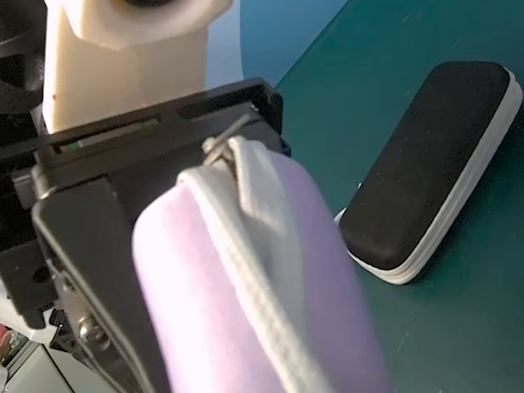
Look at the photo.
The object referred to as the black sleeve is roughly 177 mm long.
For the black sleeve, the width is 78 mm.
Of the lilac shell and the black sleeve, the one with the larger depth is the black sleeve.
